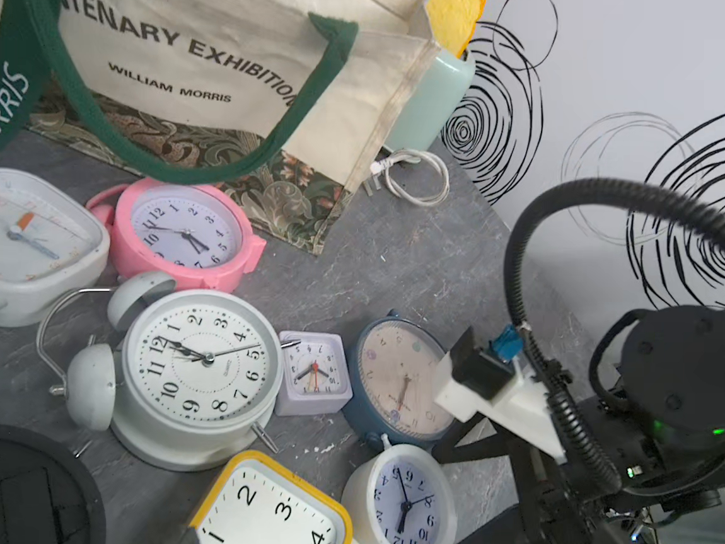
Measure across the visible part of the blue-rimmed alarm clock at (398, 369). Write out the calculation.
Real span ≈ 12.3 cm
Opposite edges: (397, 443), (399, 316)
Span in pixels = √((399 − 397)² + (443 − 316)²) = 127 px
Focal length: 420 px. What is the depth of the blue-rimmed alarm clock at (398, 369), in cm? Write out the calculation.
Depth = focal length × real span ÷ span in pixels = 420 × 12.3 ÷ 127 = 40.7 cm
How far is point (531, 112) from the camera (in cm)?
75.7
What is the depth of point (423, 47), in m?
0.318
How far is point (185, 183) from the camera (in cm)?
31.5
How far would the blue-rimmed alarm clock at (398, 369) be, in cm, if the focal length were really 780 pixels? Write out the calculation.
Depth = focal length × real span ÷ span in pixels = 780 × 12.3 ÷ 127 = 75.5 cm
